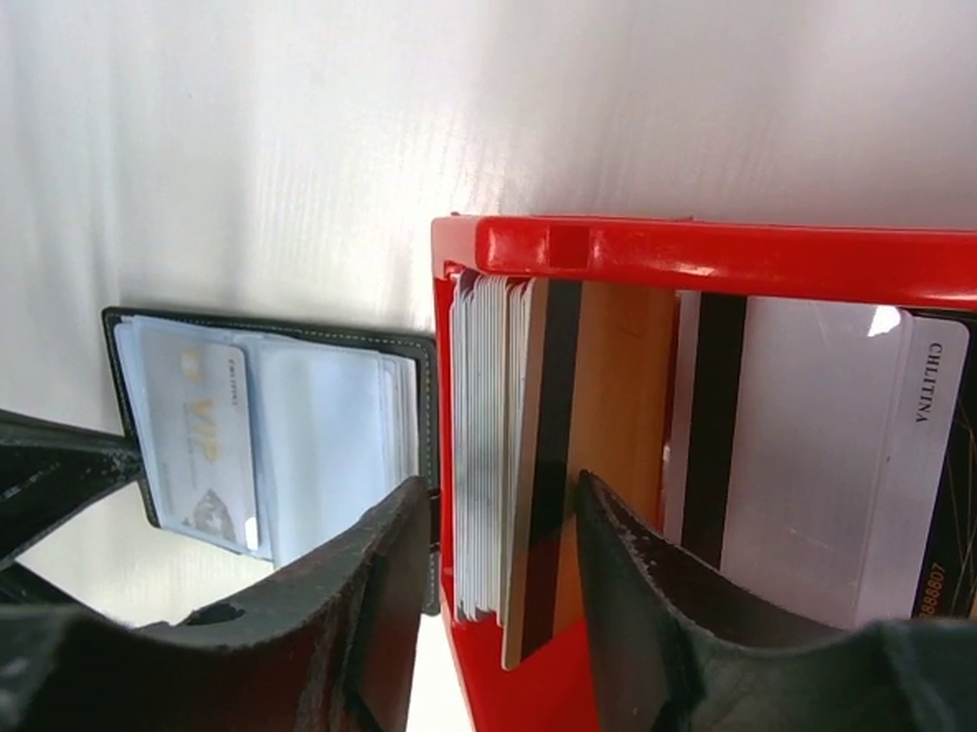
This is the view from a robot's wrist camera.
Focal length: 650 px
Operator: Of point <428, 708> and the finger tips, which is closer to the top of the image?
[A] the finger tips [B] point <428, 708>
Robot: A
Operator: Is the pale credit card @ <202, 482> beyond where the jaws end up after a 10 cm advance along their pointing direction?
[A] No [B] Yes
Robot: A
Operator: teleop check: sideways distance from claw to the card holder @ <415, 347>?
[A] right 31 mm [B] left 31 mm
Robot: B
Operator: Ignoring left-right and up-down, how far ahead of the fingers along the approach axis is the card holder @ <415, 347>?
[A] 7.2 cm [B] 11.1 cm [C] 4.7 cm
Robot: A
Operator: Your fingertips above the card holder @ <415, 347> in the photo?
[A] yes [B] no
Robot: B
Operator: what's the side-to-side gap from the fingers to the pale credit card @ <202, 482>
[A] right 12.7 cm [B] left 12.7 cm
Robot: B
